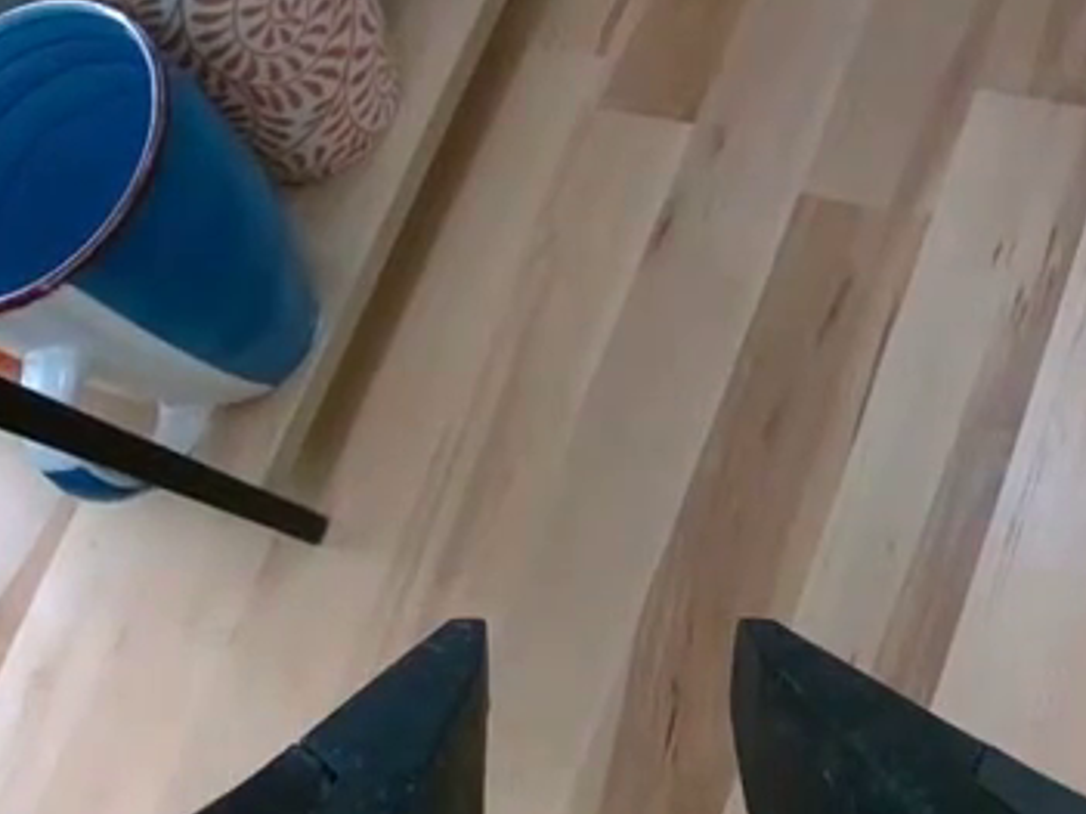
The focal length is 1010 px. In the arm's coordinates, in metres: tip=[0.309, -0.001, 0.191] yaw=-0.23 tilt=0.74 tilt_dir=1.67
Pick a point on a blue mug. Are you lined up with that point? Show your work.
Blue mug: pixel (171, 286)
Going straight down, the gripper lands at: (770, 783)
Gap right in the image ≈ -0.125 m
Gap up in the image ≈ 0.113 m
Image right, in the arm's axes = (cos(yaw), sin(yaw)) = (cos(-0.23), sin(-0.23)) = (0.974, -0.228)
Image up, in the arm's axes = (-sin(yaw), cos(yaw)) = (0.228, 0.974)
Move = gap right * image right + gap up * image up = -0.125 * (0.974, -0.228) + 0.113 * (0.228, 0.974) = (-0.096, 0.139) m
Goal = tip + move = (0.309, -0.001) + (-0.096, 0.139) = (0.213, 0.138) m
Length of the move = sqrt((-0.096)^2 + 0.139^2) = 0.169 m
Lined up (within 0.02 m)? 0.169 >= 0.02, so no
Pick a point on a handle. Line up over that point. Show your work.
Handle: pixel (54, 363)
Going straight down, the gripper lands at: (770, 783)
Gap right in the image ≈ -0.157 m
Gap up in the image ≈ 0.097 m
Image right, in the arm's axes = (cos(yaw), sin(yaw)) = (cos(-0.23), sin(-0.23)) = (0.974, -0.228)
Image up, in the arm's axes = (-sin(yaw), cos(yaw)) = (0.228, 0.974)
Move = gap right * image right + gap up * image up = -0.157 * (0.974, -0.228) + 0.097 * (0.228, 0.974) = (-0.131, 0.130) m
Goal = tip + move = (0.309, -0.001) + (-0.131, 0.130) = (0.178, 0.129) m
Length of the move = sqrt((-0.131)^2 + 0.130^2) = 0.185 m
Lined up before the move (within 0.02 m)? 0.185 >= 0.02, so no
